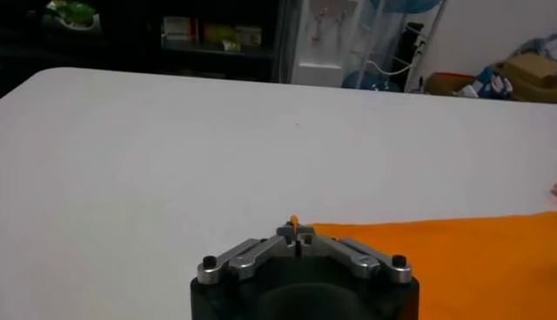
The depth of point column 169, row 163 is 27.2 cm.
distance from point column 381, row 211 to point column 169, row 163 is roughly 20.3 cm
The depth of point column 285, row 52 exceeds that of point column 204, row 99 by 113.4 cm.
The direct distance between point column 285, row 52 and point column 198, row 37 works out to 49.0 cm.
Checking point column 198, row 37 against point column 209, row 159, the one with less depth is point column 209, row 159.
